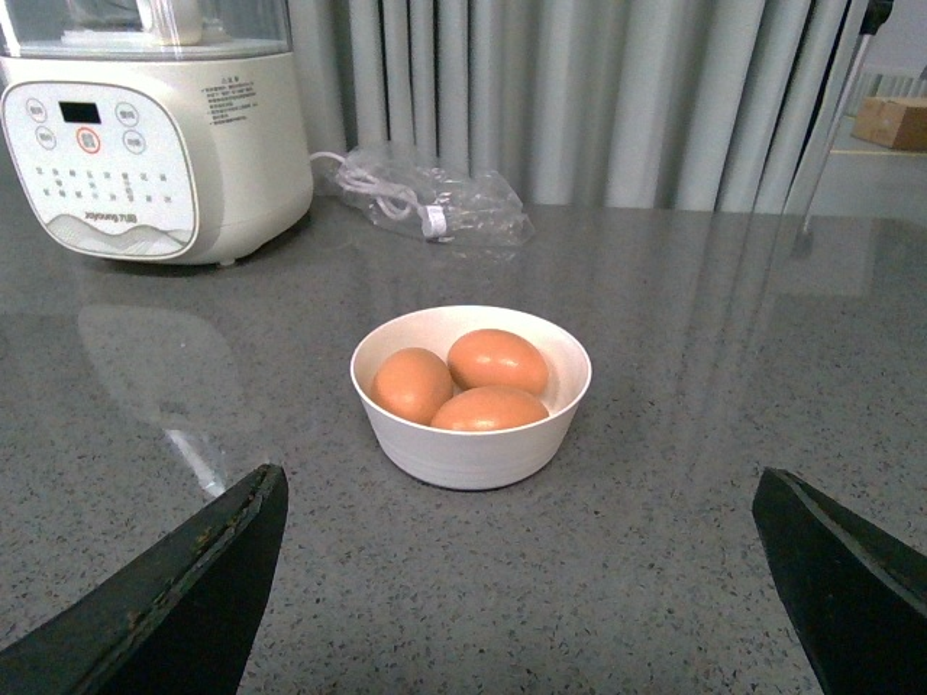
Query: how far till the fingertips are even with the white bowl at (x=472, y=446)
(in cm) Format: JSON
Result: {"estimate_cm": 11.6}
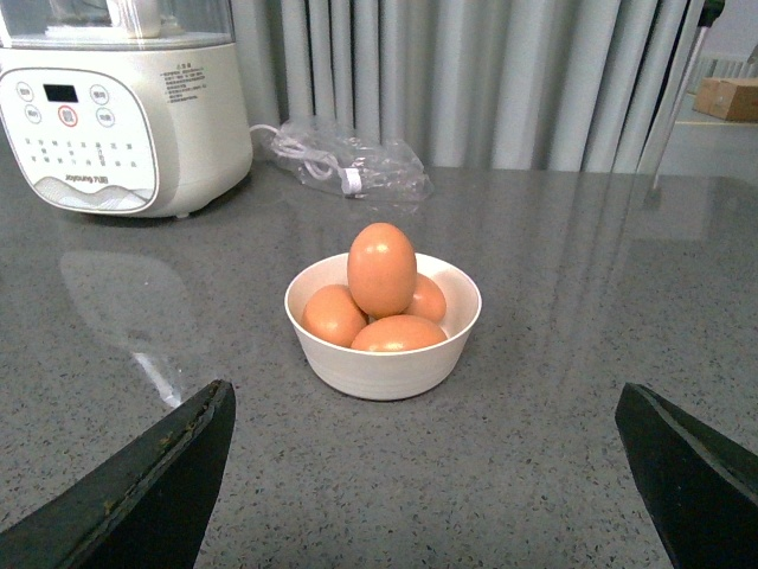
Query: how far till the fingertips are even with the white bowl at (x=381, y=370)
(in cm) Format: JSON
Result: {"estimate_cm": 11.8}
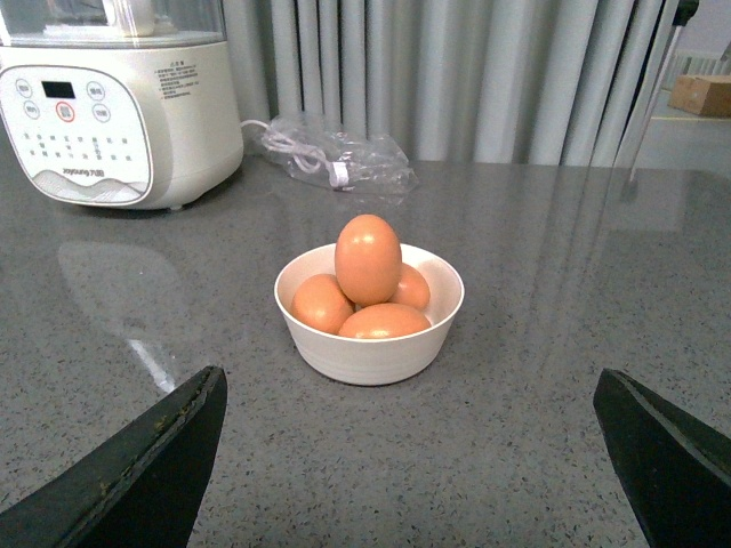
Query: how far till the fingertips are even with the top egg at (x=368, y=258)
(in cm) Format: JSON
Result: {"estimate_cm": 16.3}
